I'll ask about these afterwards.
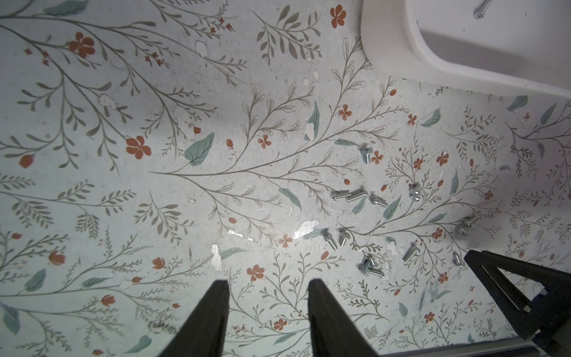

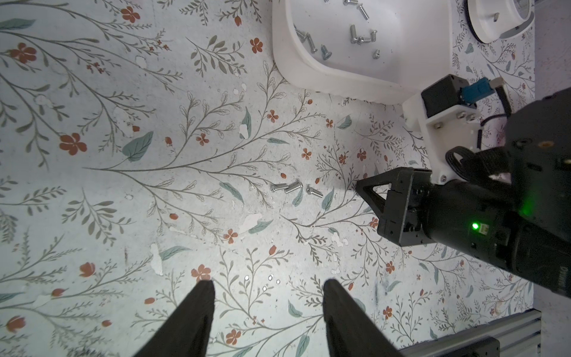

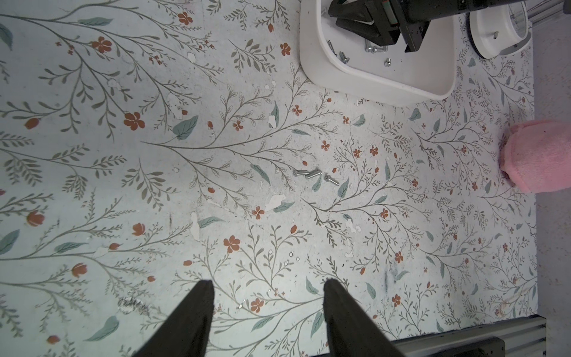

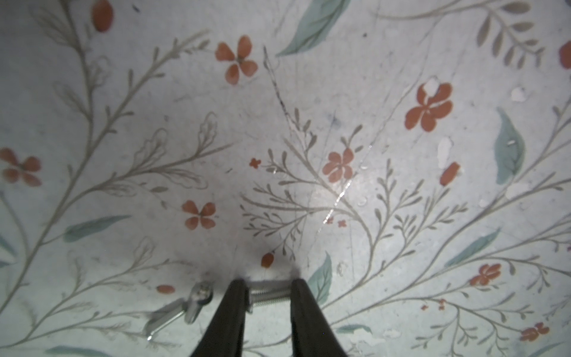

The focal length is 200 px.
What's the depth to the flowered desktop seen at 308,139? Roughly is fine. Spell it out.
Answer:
Three inches
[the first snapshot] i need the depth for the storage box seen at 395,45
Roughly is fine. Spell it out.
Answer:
Six inches
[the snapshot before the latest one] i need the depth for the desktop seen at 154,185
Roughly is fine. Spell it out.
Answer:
Eight inches
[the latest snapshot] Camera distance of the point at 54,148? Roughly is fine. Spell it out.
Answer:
Three inches
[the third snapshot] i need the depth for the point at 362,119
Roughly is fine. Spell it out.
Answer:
Twelve inches
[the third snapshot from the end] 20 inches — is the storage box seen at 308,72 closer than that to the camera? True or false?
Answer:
True
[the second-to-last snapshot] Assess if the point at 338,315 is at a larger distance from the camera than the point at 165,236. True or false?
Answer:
False
